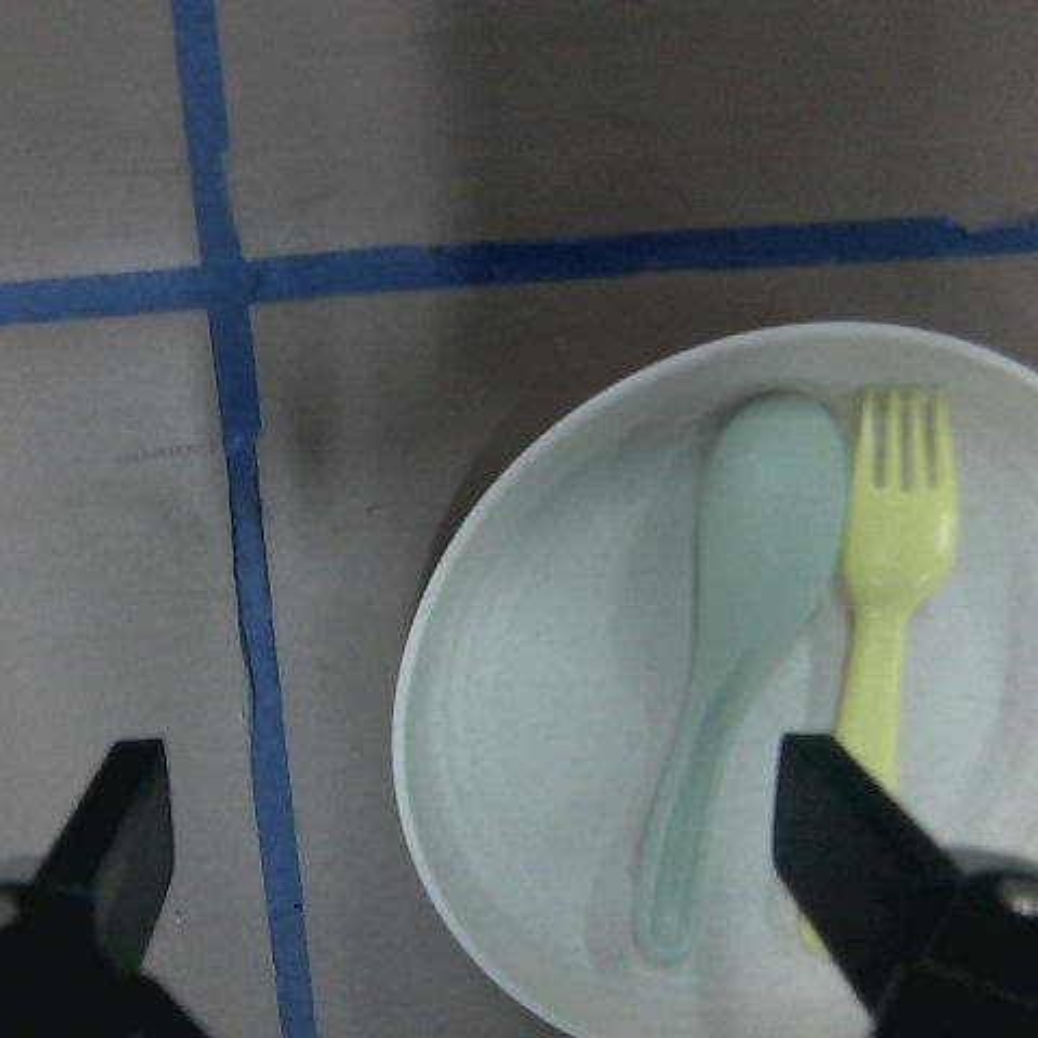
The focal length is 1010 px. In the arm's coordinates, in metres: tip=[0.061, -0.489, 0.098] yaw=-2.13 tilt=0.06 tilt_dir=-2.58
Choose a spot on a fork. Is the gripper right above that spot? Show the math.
Fork: pixel (902, 524)
Where the gripper would land: (434, 596)
Error right in the picture ≈ 0.109 m
Error up in the picture ≈ 0.016 m
Picture right, in the arm's axes = (cos(yaw), sin(yaw)) = (cos(-2.13), sin(-2.13)) = (-0.531, -0.848)
Picture up, in the arm's axes = (-sin(yaw), cos(yaw)) = (0.848, -0.531)
Move = error right · picture right + error up · picture up = 0.109 · (-0.531, -0.848) + 0.016 · (0.848, -0.531) = (-0.044, -0.101) m
New position = tip + move = (0.061, -0.489) + (-0.044, -0.101) = (0.017, -0.590) m
Length of the move = √((-0.044)² + (-0.101)²) = 0.110 m
Lined up (within 0.02 m)? 0.110 ≥ 0.02, so no
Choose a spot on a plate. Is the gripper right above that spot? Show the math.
Plate: pixel (546, 649)
Where the gripper would land: (434, 596)
Error right in the picture ≈ 0.030 m
Error up in the picture ≈ -0.021 m
Picture right, in the arm's axes = (cos(yaw), sin(yaw)) = (cos(-2.13), sin(-2.13)) = (-0.531, -0.848)
Picture up, in the arm's axes = (-sin(yaw), cos(yaw)) = (0.848, -0.531)
Move = error right · picture right + error up · picture up = 0.030 · (-0.531, -0.848) + (-0.021) · (0.848, -0.531) = (-0.034, -0.014) m
New position = tip + move = (0.061, -0.489) + (-0.034, -0.014) = (0.027, -0.503) m
Length of the move = √((-0.034)² + (-0.014)²) = 0.037 m
Lined up (within 0.02 m)? 0.037 ≥ 0.02, so no
